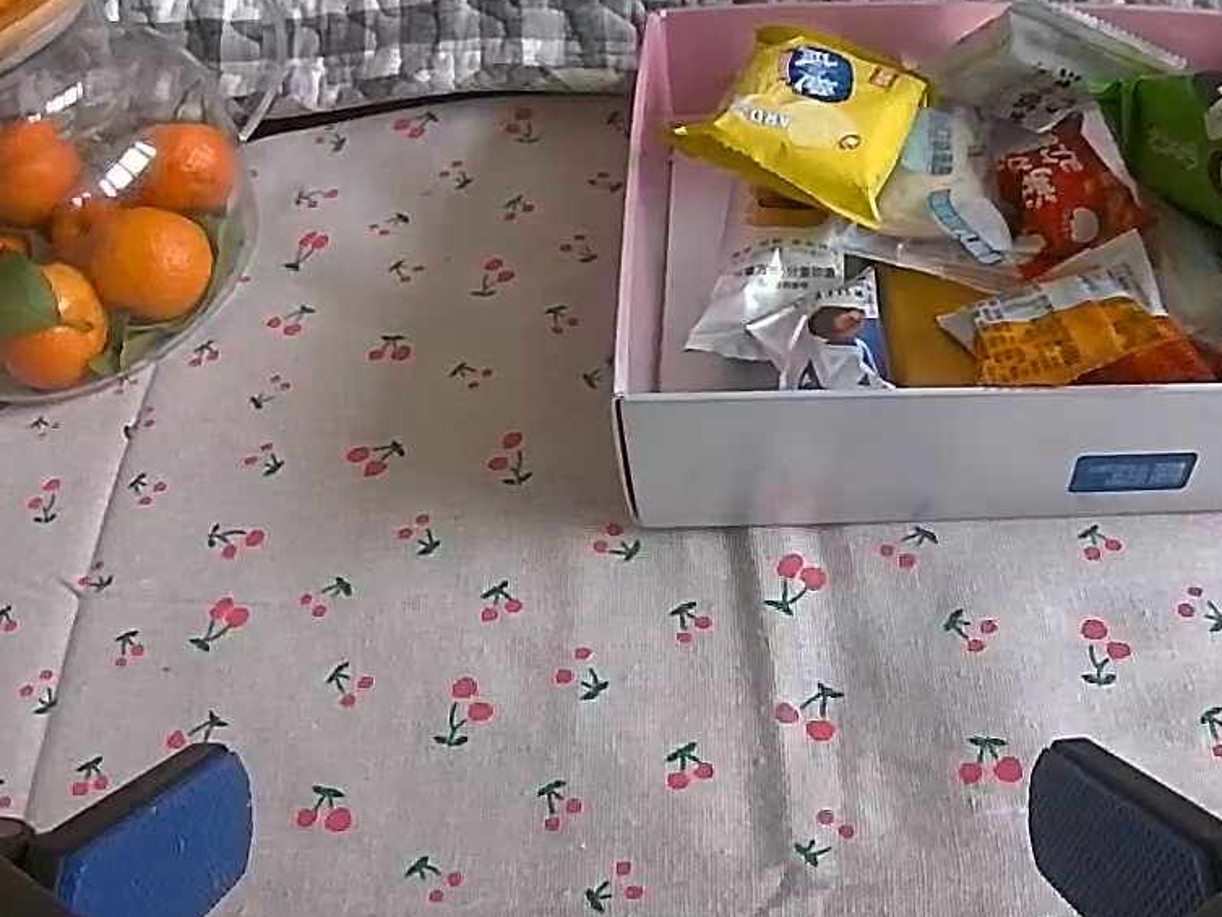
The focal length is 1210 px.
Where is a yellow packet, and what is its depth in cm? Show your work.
Position in the image: (815, 117)
Edges: (734, 85), (901, 152)
Size in pixels = sqrt((901 - 734)^2 + (152 - 85)^2) = 180 px
Physical size: about 5.2 cm
Depth = focal length * physical size / size in pixels = 1210 * 5.2 / 180 = 35.0 cm
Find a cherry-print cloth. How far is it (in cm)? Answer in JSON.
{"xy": [599, 799], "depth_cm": 26.2}
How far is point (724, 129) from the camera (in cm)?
32.7
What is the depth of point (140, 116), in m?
0.367
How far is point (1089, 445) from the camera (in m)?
0.273
